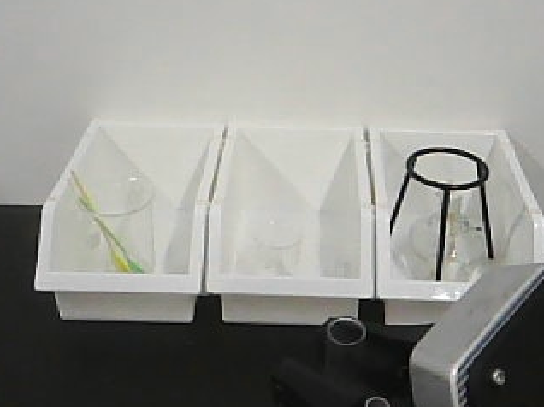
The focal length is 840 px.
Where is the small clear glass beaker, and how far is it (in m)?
(277, 241), 0.927 m
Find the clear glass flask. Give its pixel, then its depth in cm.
(464, 236), 86.1 cm
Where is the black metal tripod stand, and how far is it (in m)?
(467, 182), 0.947 m
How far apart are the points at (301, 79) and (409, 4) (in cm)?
14.4
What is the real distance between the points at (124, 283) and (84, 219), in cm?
10.3
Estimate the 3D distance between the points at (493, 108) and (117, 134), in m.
0.42
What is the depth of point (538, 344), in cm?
29.8
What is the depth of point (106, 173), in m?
0.97
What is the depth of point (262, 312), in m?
0.81
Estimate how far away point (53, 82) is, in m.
0.94
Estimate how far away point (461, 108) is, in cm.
93.6
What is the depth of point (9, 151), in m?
0.98
